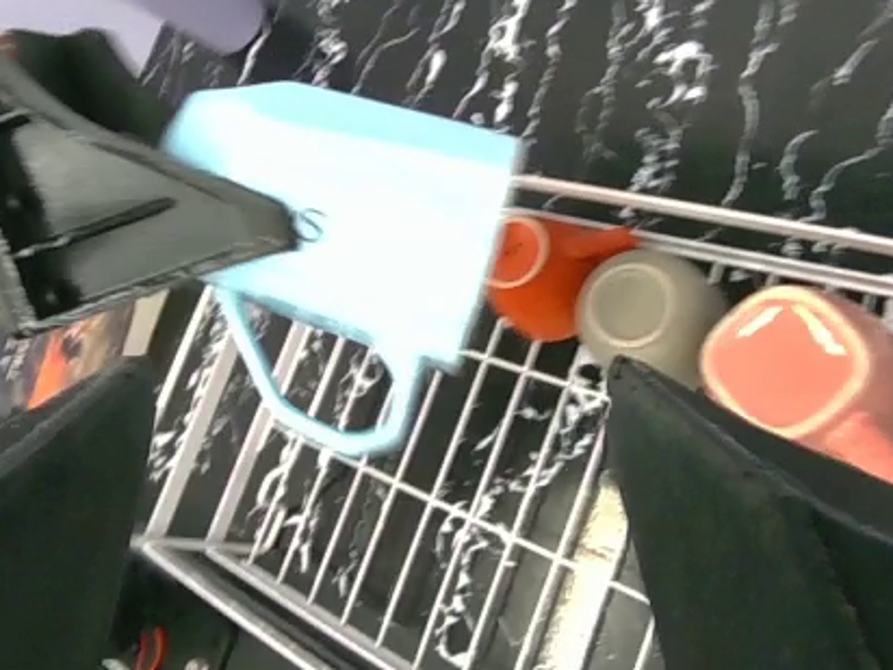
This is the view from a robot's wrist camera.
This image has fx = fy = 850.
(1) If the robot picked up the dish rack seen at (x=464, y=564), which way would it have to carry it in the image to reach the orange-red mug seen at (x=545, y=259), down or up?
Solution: Up
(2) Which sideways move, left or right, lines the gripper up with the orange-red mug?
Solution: Right
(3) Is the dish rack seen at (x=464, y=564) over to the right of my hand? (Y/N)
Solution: Y
